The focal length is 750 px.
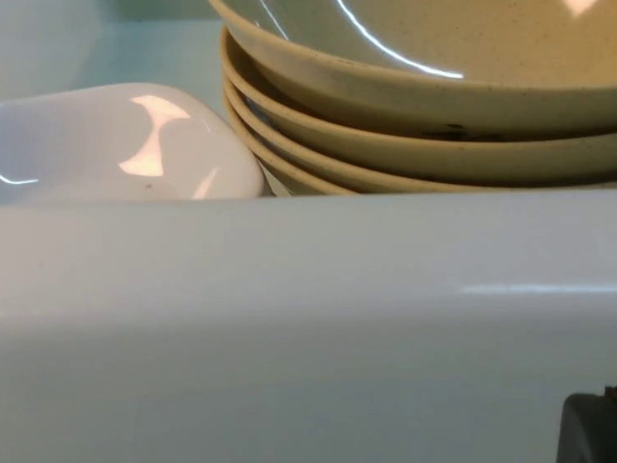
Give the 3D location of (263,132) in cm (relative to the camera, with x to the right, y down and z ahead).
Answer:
(-1.6, -3.5, 26.7)

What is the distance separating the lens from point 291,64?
242 millimetres

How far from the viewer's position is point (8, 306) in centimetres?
13.8

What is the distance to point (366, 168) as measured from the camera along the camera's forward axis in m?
0.249

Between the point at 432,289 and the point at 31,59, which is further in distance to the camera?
the point at 31,59

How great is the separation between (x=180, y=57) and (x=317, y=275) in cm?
43.9

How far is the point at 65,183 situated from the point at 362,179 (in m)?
0.131

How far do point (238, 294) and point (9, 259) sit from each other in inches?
1.68

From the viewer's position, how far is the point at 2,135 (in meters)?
0.307

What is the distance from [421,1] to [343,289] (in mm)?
270

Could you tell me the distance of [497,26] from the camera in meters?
0.370

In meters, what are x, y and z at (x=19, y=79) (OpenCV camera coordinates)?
(-0.164, -0.086, 0.440)

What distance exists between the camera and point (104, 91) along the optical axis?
318mm

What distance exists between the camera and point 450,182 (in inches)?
9.57

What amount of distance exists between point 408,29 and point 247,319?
0.270 m

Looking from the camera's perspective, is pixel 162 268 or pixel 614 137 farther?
pixel 614 137

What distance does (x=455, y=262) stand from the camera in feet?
0.455

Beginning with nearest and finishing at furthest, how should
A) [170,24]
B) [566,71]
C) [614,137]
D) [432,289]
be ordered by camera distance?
[432,289] < [614,137] < [566,71] < [170,24]

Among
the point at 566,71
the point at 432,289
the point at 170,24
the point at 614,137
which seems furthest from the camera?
the point at 170,24

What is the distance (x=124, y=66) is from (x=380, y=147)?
344 mm

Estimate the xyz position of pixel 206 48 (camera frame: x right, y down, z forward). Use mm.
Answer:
(-74, -134, 559)

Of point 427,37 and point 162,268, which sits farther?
point 427,37

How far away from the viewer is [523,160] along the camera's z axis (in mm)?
232
